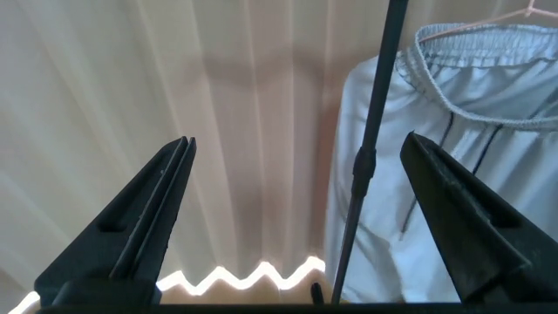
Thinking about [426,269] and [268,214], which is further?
[268,214]

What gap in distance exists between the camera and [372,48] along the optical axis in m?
0.536

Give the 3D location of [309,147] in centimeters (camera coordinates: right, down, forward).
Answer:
(7.6, -2.0, 67.1)

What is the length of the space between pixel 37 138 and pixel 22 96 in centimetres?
9.8

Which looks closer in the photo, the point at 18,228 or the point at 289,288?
the point at 18,228

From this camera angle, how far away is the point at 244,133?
2.084ft

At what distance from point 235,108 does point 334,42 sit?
0.233m

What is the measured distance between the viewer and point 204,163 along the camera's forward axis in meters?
0.679

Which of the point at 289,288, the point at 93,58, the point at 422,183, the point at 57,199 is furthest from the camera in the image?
the point at 289,288

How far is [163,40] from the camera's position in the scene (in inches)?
19.44

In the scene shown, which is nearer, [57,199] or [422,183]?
[422,183]

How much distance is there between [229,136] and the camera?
63.7 cm

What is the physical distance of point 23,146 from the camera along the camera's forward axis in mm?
599

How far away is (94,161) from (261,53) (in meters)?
0.455

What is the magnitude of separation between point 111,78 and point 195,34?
0.185 meters

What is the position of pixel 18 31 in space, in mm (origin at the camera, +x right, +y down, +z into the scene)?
(-428, -206, 464)

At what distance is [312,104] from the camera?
597 millimetres

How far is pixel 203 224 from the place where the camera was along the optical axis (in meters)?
0.829

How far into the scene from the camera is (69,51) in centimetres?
49.0

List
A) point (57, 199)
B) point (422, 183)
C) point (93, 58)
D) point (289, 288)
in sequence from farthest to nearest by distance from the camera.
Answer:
point (289, 288) → point (57, 199) → point (93, 58) → point (422, 183)

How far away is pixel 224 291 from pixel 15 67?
2.963ft

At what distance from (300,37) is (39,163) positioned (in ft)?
2.087

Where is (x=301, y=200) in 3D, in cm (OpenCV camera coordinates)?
(6.8, 12.2, 78.8)
